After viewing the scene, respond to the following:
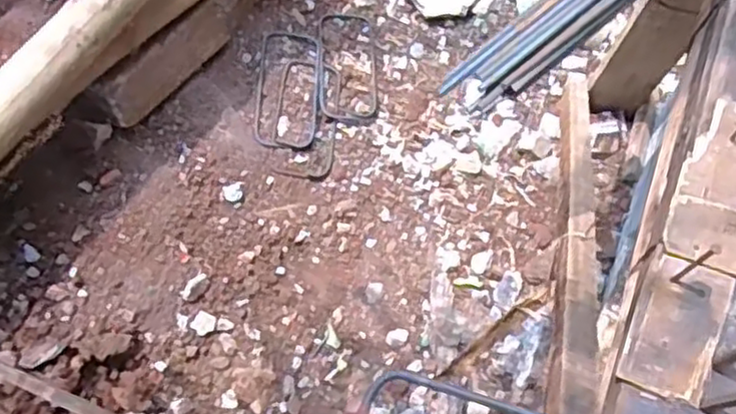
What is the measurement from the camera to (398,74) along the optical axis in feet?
4.683

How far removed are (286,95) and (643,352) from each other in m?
0.952

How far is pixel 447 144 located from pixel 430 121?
0.058 metres

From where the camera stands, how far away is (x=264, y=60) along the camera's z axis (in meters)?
1.374

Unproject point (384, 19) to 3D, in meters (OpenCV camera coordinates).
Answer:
(0.034, -0.387, 1.455)

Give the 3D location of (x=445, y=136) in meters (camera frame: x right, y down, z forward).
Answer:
(0.155, -0.140, 1.403)

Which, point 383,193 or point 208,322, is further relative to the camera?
point 383,193

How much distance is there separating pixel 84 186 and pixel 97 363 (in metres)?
0.288

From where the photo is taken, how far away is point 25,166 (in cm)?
115.8

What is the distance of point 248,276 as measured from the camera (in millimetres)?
1263

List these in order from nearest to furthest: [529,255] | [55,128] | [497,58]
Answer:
1. [497,58]
2. [55,128]
3. [529,255]

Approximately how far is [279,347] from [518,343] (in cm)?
42.4

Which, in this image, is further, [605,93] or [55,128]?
[605,93]

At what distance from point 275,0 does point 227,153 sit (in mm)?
334

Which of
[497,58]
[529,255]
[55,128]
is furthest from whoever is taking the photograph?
[529,255]

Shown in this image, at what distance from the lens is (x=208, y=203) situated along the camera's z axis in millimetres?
1259

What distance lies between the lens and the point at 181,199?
1235 mm

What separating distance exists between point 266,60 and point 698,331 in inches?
40.01

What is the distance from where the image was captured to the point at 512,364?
1.249 metres

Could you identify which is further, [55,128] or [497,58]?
[55,128]

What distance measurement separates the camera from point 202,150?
50.44 inches

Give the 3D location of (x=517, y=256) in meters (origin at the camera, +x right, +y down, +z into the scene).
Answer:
(0.283, 0.093, 1.327)

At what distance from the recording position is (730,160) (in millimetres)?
602
